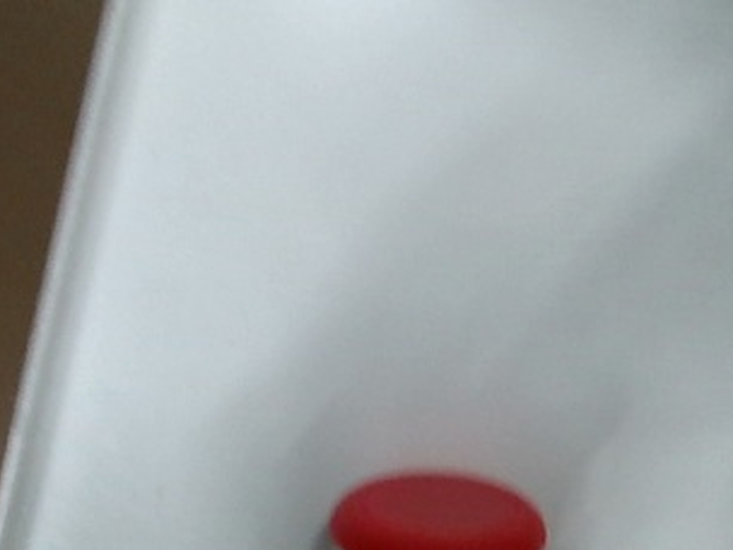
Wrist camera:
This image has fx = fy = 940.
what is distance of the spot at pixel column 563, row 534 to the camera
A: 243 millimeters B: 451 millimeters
A: 243 millimeters
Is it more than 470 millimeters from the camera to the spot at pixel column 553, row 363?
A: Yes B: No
B: No
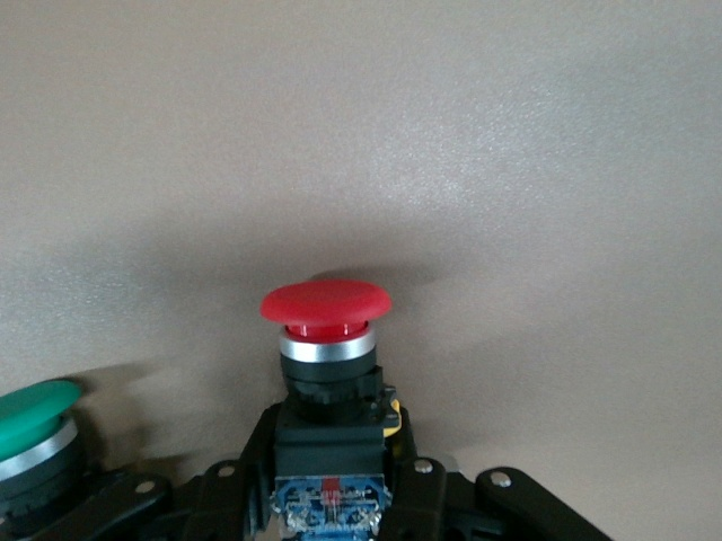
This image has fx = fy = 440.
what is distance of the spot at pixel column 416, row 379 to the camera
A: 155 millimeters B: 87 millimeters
A: 155 millimeters
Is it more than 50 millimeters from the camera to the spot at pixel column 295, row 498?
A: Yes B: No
A: Yes
